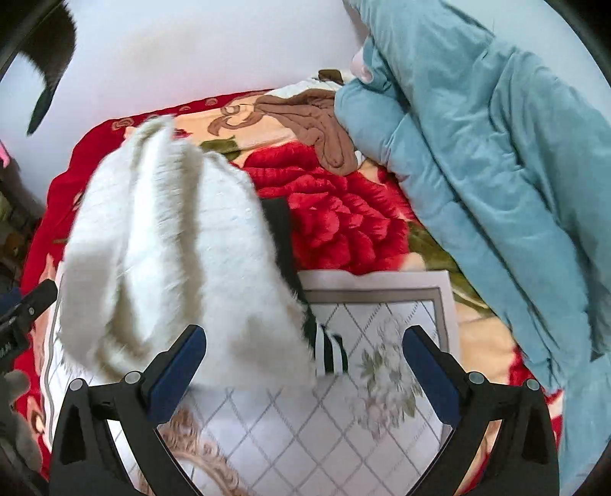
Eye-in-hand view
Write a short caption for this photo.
Gripper above fabrics and a floral blanket

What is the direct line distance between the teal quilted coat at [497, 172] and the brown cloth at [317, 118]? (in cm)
About 48.6 centimetres apart.

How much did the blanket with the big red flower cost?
The photo doesn't show what the blanket cost, so I can't tell.

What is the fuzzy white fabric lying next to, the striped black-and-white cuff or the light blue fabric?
The striped black-and-white cuff

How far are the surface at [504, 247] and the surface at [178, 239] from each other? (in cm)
Roughly 52.2 centimetres in a straight line.

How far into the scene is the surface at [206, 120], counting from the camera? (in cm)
Depth: 62.4 centimetres.

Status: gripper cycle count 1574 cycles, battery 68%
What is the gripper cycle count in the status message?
1574 cycles

